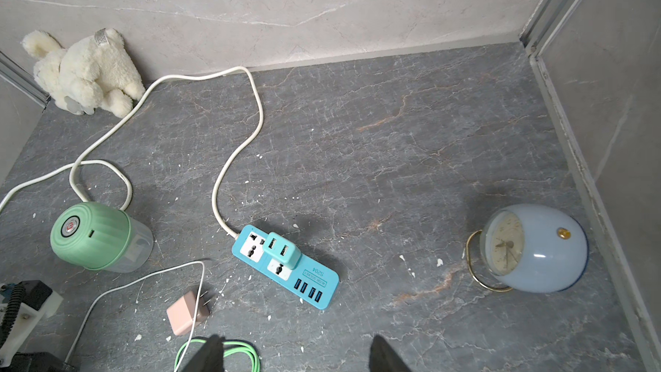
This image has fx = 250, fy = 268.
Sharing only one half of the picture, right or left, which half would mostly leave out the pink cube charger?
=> right
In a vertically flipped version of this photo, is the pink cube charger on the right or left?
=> left
